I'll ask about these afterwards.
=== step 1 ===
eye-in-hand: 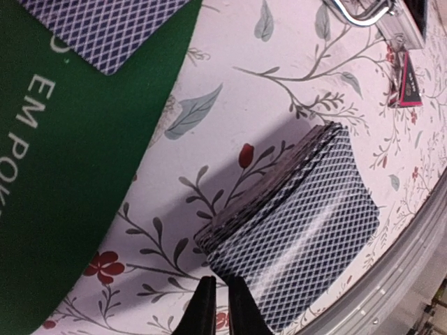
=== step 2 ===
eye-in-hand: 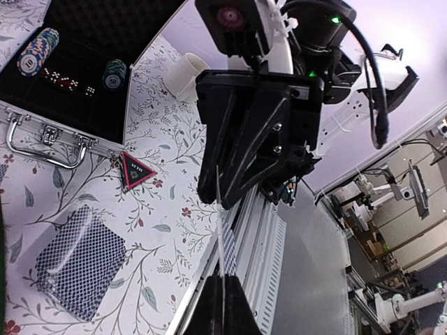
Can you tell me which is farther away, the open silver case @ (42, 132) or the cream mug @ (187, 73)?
The cream mug.
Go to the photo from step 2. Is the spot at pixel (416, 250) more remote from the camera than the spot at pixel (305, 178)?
Yes.
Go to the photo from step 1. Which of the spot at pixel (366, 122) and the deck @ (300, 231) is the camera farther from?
The spot at pixel (366, 122).
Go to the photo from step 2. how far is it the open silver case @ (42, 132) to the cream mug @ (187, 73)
0.337 meters.
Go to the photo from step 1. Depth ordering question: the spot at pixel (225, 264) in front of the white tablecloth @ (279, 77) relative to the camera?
Yes.
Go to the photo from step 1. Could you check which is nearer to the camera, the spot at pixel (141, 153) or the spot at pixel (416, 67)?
The spot at pixel (141, 153).
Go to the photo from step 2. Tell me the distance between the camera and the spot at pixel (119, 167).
0.312 meters.
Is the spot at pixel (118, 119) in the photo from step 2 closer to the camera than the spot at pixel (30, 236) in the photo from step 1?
No.
